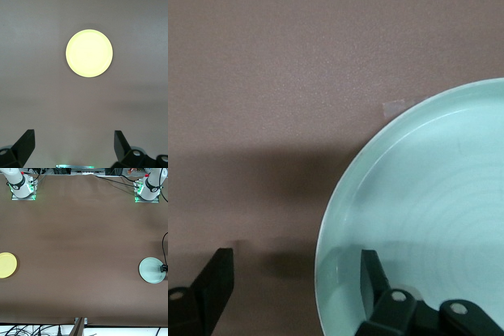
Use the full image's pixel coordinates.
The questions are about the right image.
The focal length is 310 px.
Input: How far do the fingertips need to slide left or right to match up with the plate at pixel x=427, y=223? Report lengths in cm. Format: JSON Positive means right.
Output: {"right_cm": 6.7}
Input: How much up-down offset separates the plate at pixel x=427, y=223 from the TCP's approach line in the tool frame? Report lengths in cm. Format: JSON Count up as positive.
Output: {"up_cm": 2.3}
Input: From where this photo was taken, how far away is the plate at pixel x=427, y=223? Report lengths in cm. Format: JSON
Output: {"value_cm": 16.0}
